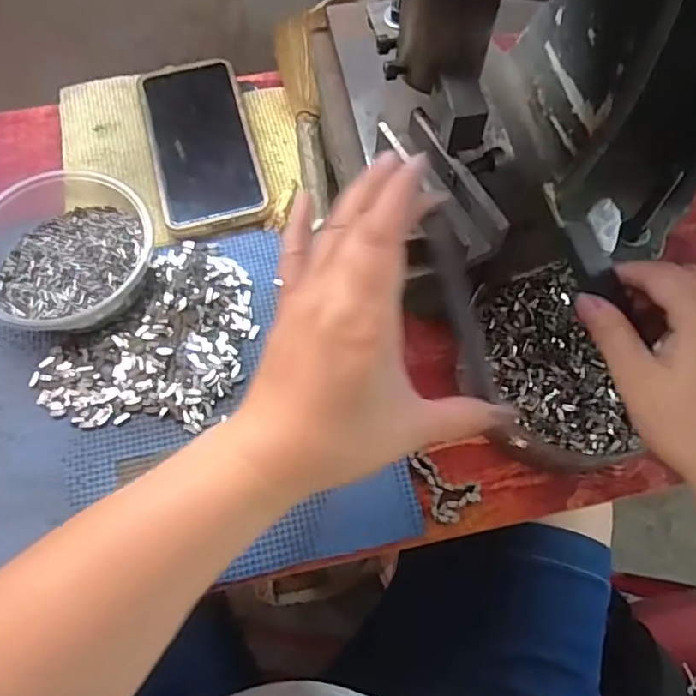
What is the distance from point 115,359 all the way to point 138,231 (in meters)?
0.09

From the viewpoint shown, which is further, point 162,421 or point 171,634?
point 162,421

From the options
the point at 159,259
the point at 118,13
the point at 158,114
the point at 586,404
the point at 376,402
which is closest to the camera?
the point at 376,402

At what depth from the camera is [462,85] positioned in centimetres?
29.9

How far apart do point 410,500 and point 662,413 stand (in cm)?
14.6

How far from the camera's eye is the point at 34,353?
38.2 centimetres

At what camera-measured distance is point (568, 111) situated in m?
0.35

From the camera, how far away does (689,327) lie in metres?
0.27

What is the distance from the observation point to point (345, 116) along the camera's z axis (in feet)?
1.23

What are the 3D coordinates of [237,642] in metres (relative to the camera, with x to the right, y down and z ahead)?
(-0.111, 0.297, 0.568)

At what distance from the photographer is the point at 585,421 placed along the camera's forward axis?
1.148ft

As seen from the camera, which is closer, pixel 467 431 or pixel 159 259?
pixel 467 431

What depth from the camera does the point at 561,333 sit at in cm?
37.3

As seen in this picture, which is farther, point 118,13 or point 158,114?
point 118,13

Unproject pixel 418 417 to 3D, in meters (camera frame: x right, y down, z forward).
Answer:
(0.032, 0.031, 0.257)

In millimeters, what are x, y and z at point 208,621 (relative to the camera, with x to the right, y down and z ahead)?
(-138, 271, 559)

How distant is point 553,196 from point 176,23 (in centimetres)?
45.7

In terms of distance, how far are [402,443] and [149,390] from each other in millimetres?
188

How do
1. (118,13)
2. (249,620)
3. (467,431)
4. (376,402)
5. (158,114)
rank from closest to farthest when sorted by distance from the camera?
(376,402) < (467,431) < (158,114) < (118,13) < (249,620)

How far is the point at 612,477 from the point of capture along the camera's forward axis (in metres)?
0.36

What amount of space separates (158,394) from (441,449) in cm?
18.3

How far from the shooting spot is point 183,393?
36.6cm

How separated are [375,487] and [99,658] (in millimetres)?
170
